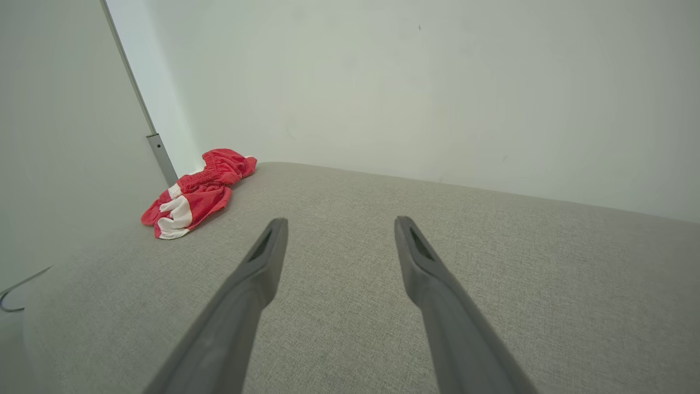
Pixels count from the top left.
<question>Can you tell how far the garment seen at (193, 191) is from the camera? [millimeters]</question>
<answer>416 mm</answer>
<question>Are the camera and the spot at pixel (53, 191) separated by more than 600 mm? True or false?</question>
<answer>true</answer>
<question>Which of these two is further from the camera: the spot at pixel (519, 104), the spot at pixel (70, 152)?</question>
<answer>the spot at pixel (70, 152)</answer>
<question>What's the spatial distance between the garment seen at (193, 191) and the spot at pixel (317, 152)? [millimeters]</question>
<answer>424 mm</answer>
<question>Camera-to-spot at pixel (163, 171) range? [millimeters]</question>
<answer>1060 mm</answer>
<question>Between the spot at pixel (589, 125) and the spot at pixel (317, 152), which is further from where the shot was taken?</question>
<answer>the spot at pixel (317, 152)</answer>
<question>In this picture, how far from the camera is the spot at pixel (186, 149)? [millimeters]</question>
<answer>1132 mm</answer>
